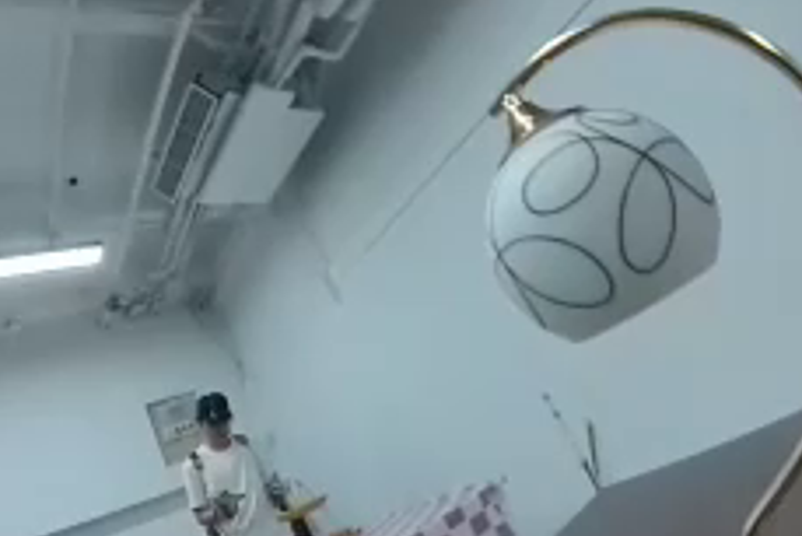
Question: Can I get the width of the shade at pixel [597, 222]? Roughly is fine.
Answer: around 11 cm

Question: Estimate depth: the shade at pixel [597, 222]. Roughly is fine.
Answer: around 22 cm

